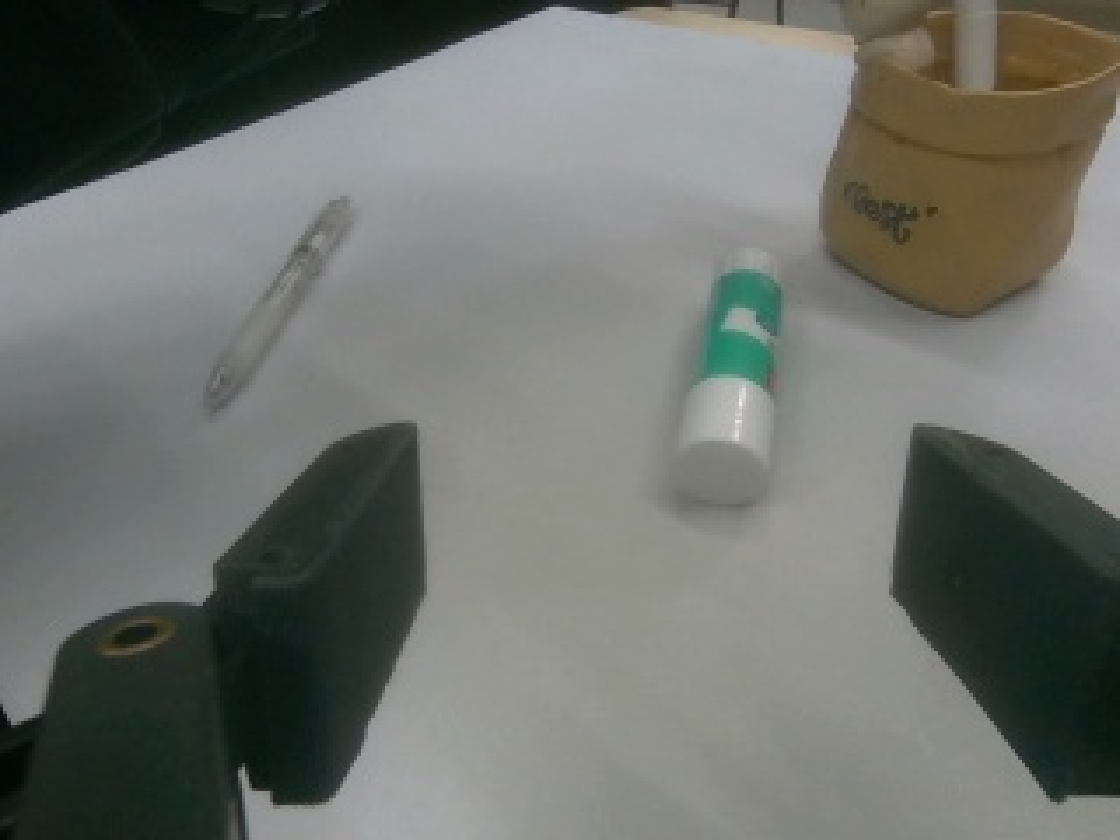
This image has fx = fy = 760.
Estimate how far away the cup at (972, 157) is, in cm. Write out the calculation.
Real size ≈ 7.4 cm
Edge pixels: (845, 120), (1077, 189)
Size in the image = √((1077 - 845)² + (189 - 120)²) = 242 px
Distance from the camera = focal length · real size / size in the image = 760 · 7.4 / 242 = 23.2 cm
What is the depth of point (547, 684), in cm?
17.6
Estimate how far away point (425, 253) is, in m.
0.331
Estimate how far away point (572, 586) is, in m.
0.195
